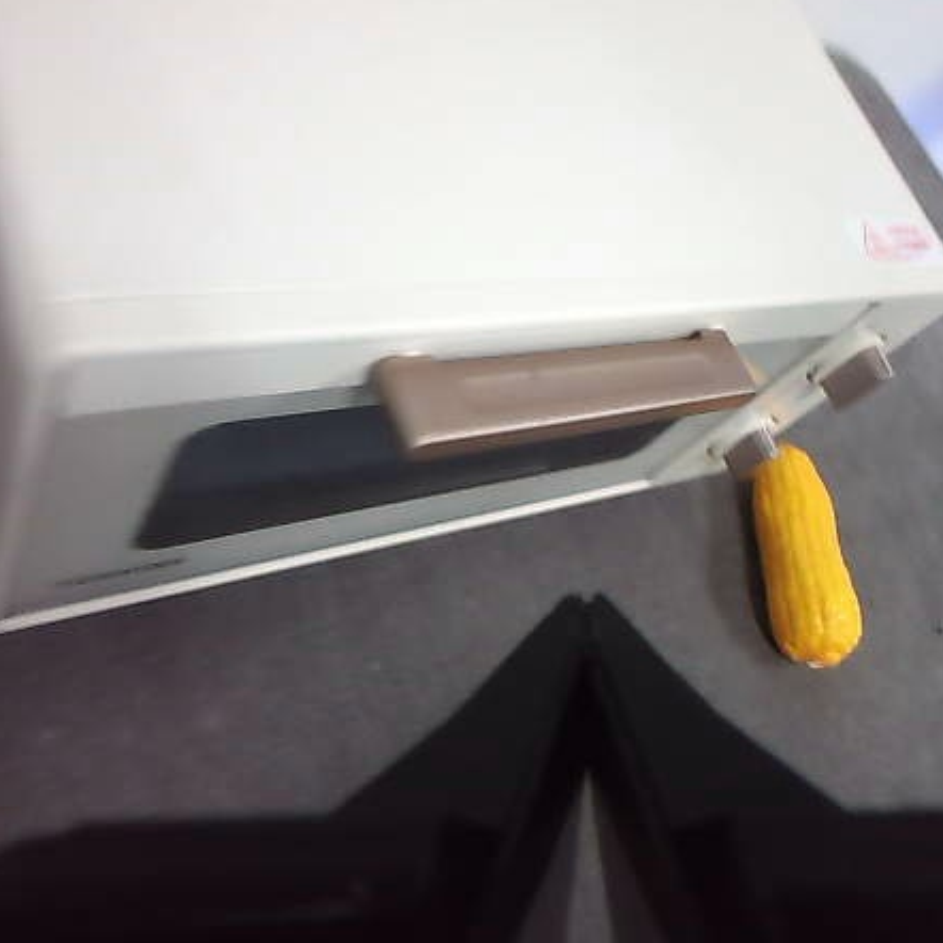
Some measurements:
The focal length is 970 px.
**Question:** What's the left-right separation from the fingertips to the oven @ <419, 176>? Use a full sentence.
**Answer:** The lateral shift required before the jaws line up with the oven @ <419, 176> is 1.9in to the left.

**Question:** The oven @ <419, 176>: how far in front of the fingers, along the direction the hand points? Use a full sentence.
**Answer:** Along the gripper's pointing direction, the oven @ <419, 176> lies ahead of the fingertips by 7.3in.

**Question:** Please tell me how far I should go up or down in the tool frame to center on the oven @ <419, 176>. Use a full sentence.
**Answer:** The up/down move of the end effector in its own frame that lines it up with the oven @ <419, 176> is 1.7in up.

